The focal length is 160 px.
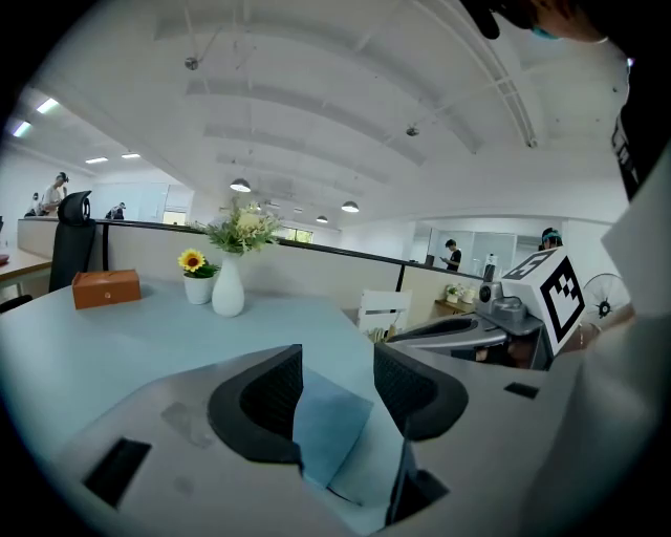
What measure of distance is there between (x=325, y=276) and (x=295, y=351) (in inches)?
29.25

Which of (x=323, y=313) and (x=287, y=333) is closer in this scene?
(x=287, y=333)

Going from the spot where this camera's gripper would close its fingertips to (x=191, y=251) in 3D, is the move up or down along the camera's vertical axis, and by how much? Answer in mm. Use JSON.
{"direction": "up", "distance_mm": 110}

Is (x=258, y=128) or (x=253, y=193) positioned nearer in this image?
(x=258, y=128)

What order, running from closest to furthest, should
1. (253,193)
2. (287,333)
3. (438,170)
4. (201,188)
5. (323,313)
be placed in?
(287,333), (323,313), (438,170), (201,188), (253,193)

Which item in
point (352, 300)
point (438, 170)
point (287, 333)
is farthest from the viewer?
point (438, 170)

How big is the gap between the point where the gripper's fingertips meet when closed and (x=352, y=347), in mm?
352

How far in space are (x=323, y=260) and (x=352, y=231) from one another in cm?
486.4

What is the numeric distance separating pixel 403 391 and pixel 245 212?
1.597ft

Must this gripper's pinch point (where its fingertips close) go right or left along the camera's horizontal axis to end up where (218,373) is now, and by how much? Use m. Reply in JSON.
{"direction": "left", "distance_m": 0.057}

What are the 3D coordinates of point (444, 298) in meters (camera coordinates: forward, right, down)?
(1.329, 1.005, 0.290)

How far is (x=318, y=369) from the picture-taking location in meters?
0.308

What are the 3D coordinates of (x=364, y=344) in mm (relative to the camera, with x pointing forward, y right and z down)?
(441, 78, 228)

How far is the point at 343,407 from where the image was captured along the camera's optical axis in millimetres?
205

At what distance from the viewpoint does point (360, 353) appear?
39.1cm

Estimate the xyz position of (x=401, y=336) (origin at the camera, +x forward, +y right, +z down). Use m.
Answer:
(0.142, 0.062, 0.067)

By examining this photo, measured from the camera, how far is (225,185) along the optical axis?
13.050 ft

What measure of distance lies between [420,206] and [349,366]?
4527mm

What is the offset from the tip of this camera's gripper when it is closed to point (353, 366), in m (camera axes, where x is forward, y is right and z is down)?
(0.226, 0.029, 0.179)

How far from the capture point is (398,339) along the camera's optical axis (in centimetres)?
13.7

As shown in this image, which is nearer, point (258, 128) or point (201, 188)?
point (258, 128)

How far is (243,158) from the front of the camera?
3.433 meters

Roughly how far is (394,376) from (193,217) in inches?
233.27

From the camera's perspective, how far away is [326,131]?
2.822m

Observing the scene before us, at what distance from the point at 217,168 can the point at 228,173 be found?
371 mm

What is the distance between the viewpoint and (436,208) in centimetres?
342.0

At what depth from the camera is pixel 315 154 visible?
11.576ft
